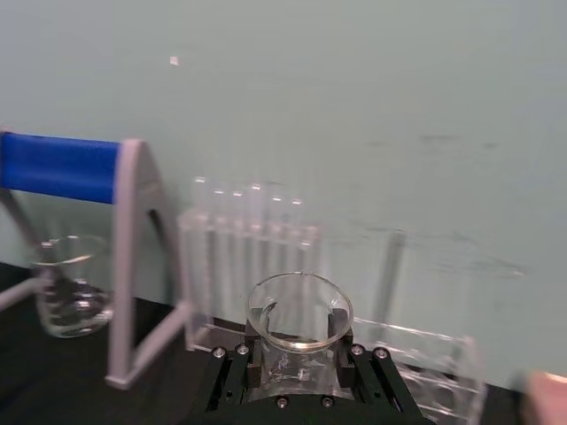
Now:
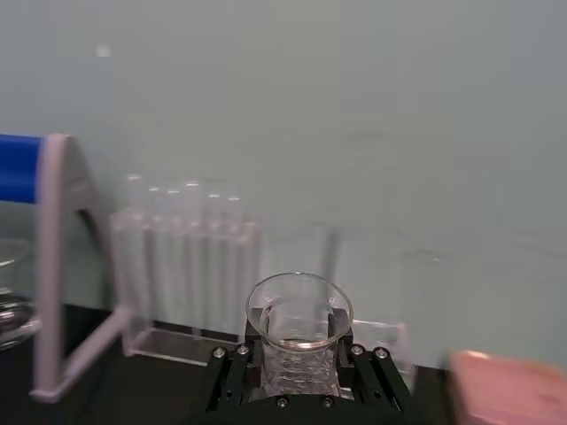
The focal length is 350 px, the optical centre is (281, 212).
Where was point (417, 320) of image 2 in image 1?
[488, 336]
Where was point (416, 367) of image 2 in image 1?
[487, 387]
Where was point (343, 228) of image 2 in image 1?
[407, 235]
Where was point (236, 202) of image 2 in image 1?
[298, 206]
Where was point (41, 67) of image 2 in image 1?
[119, 77]
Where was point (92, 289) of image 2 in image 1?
[158, 285]
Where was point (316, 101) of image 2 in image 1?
[383, 103]
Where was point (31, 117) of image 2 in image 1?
[109, 123]
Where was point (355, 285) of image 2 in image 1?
[419, 295]
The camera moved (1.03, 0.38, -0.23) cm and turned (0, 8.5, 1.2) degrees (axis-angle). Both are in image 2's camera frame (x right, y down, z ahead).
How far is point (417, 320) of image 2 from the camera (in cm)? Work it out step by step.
Match in image 1: (488, 336)
Lens distortion: small
With the camera's turn undone = (488, 336) rotated by (0, -8.5, -1.2) degrees = (425, 324)
Shift in x = 425 - 417 = 8 px, too small to triangulate
Estimated depth ≈ 42.9 cm
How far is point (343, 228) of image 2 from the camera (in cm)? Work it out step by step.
Match in image 1: (407, 235)
Lens distortion: small
With the camera's turn undone = (407, 235) rotated by (0, -8.5, -1.2) degrees = (351, 232)
Shift in x = 351 - 343 = 8 px, too small to triangulate
Estimated depth ≈ 41.1 cm
